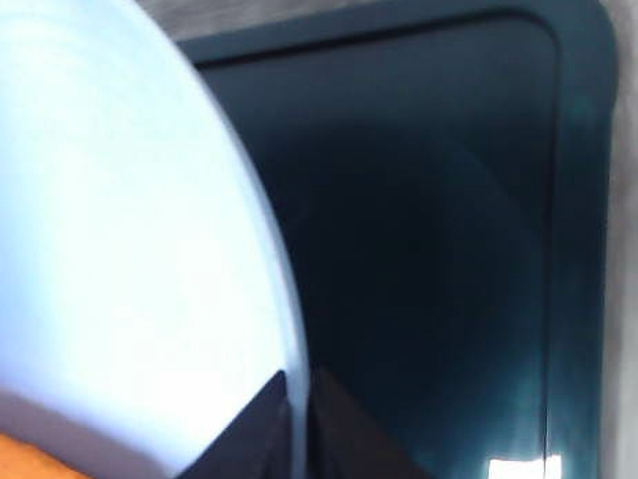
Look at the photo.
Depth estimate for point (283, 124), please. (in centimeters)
21.2 centimeters
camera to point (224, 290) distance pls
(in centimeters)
13.7 centimeters
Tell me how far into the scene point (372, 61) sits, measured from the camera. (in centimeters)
19.6 centimeters
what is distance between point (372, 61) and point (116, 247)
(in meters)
0.098 meters
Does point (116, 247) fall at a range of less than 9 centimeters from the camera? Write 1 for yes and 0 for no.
0
